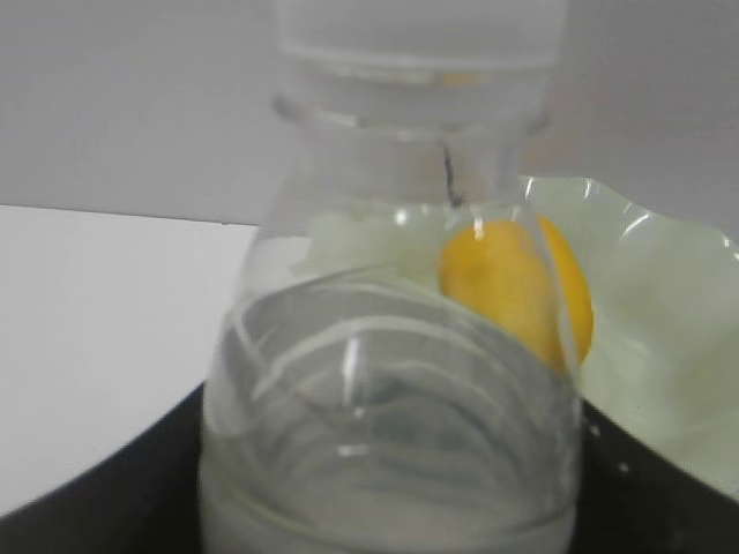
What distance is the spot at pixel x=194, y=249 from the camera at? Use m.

It's 0.318 m away.

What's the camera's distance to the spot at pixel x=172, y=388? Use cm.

Roughly 23.0 cm from the viewpoint.

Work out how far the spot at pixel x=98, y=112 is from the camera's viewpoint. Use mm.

It's 308 mm away.

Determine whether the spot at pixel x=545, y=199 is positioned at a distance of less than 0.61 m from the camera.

Yes.

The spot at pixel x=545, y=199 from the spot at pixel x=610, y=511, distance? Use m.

It comes to 0.255 m.

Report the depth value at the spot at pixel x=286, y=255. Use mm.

I'd estimate 318 mm.

